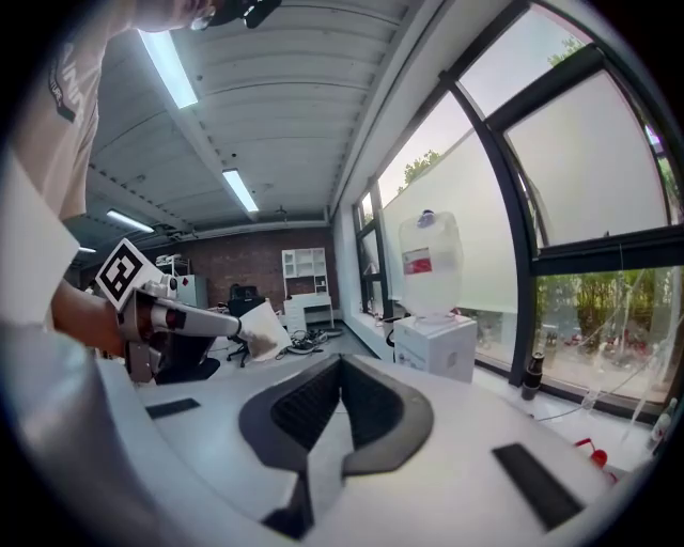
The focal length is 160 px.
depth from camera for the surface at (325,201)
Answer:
3.48 m
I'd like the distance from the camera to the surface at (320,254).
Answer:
3.83 m
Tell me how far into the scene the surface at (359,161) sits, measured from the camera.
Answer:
1.91 m
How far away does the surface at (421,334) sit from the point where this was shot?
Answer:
0.57 m
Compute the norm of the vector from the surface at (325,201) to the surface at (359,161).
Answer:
1.70 m
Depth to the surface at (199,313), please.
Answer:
0.14 m
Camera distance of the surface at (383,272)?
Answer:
2.24 m
